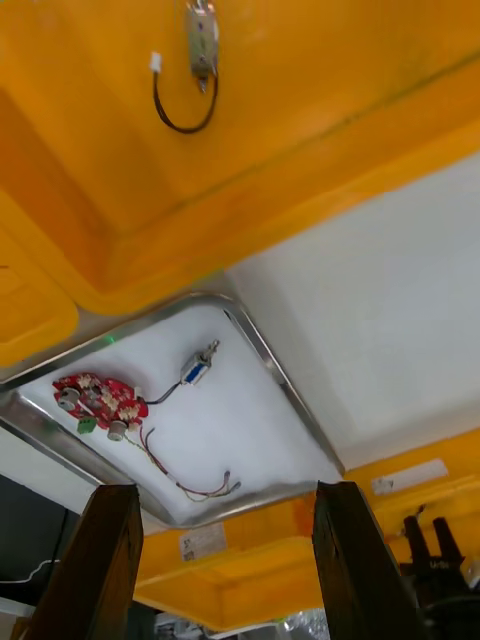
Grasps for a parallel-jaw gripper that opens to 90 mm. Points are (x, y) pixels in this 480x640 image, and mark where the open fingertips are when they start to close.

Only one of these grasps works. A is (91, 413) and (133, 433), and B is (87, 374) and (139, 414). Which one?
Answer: A

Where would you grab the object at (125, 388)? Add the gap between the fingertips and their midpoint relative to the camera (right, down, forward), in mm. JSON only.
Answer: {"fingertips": [[88, 413], [143, 377]], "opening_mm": 75, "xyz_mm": [-112, 83, 380]}

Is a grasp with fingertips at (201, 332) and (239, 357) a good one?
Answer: No

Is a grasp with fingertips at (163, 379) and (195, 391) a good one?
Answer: No

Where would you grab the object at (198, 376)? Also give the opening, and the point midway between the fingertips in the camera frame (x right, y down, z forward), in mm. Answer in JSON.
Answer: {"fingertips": [[178, 355], [213, 370]], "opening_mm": 39, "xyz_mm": [-31, 49, 365]}

